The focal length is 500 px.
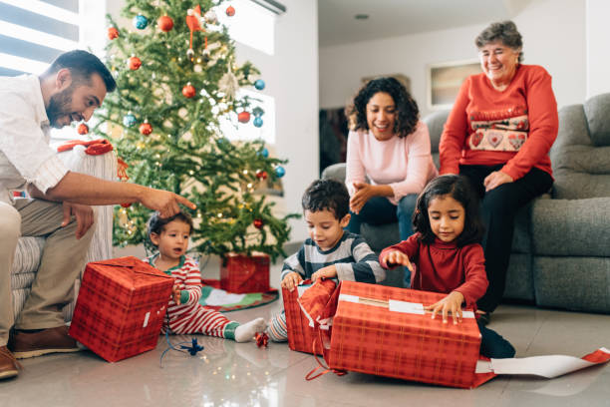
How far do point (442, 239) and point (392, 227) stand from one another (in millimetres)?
824

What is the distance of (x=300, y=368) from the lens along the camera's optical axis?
142cm

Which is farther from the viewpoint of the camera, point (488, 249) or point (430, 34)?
point (430, 34)

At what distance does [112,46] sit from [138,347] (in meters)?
1.61

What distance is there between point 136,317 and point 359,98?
138 centimetres

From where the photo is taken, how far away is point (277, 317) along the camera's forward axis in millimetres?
1703

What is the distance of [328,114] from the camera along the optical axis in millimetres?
6859

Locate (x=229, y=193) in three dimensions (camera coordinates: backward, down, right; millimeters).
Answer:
(-3938, -83, -596)

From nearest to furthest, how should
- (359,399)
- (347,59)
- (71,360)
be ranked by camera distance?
(359,399), (71,360), (347,59)

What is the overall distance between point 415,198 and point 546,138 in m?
0.64

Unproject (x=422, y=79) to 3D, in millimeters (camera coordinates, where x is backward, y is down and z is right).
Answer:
(-6562, -1638, 1546)

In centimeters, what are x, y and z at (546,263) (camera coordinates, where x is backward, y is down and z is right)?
(-219, 27, 107)

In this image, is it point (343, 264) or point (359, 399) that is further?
point (343, 264)

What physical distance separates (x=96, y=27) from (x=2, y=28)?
0.55m

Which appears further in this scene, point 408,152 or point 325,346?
point 408,152

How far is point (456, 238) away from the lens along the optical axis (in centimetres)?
158

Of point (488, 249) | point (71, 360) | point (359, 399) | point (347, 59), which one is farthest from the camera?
point (347, 59)

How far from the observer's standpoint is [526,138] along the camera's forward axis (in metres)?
2.26

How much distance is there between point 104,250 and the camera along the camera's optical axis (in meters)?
1.83

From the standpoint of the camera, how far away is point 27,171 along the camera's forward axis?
55.0 inches

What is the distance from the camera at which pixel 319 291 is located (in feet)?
4.58

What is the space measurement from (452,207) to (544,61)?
5222 mm

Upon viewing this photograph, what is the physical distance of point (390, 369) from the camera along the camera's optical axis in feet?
4.16
